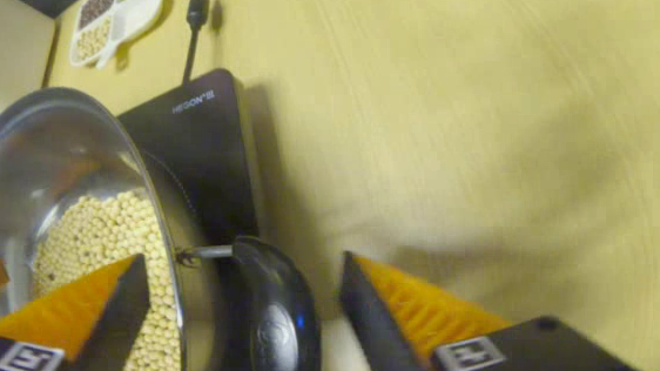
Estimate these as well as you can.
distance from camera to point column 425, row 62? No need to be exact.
Around 232mm.
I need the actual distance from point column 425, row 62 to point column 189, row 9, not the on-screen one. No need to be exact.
Around 211mm.
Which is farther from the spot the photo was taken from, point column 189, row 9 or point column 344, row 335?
Point column 189, row 9.
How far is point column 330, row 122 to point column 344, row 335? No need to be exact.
Around 153mm.
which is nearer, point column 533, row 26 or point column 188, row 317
Point column 188, row 317.
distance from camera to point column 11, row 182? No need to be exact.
Around 224mm.
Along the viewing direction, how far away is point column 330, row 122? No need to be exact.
Around 245mm.
